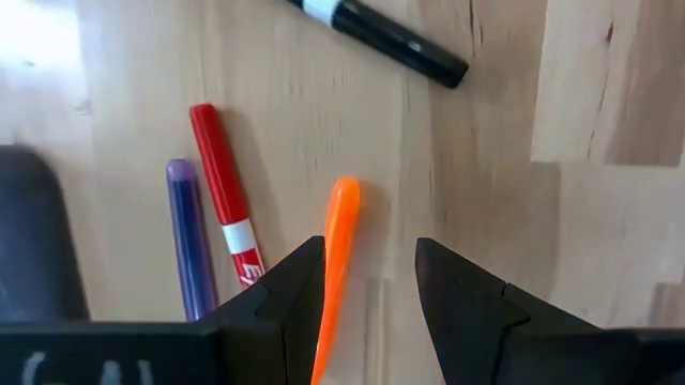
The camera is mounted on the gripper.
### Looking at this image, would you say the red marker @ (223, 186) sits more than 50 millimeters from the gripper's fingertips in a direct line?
Yep.

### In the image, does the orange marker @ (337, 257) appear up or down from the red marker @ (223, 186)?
down

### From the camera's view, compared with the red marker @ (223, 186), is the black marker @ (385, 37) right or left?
right

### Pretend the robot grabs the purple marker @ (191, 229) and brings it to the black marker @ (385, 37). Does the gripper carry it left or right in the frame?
right

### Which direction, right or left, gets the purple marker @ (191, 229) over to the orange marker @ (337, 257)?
right

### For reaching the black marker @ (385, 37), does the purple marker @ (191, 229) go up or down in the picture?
up

